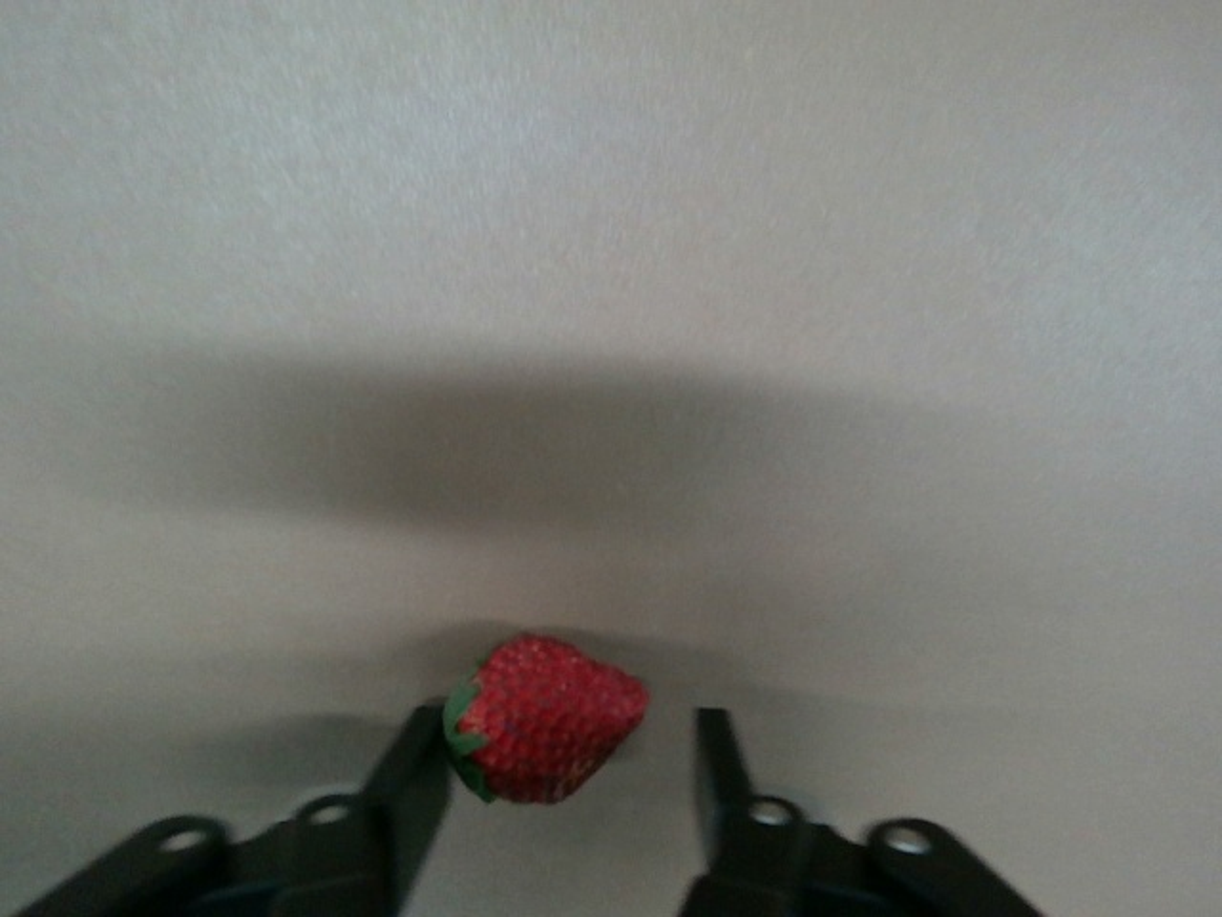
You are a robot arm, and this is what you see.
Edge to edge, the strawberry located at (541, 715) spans 0.03 m.
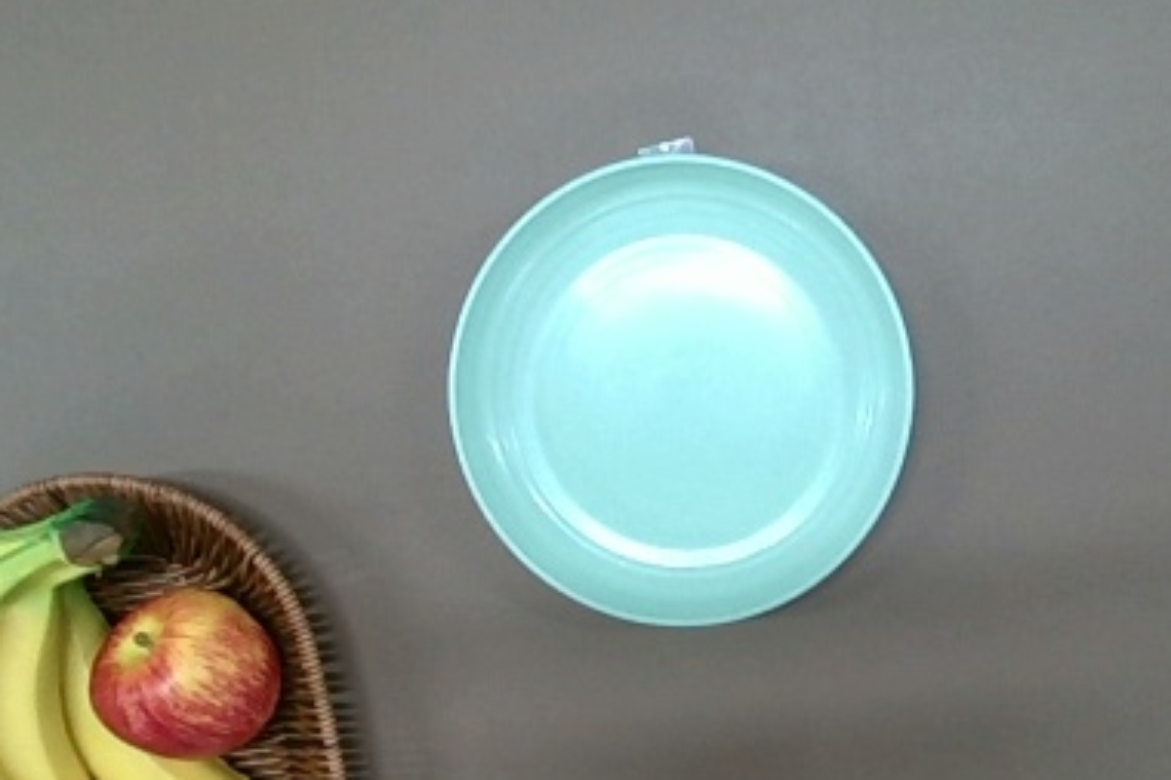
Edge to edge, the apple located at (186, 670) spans 0.08 m.
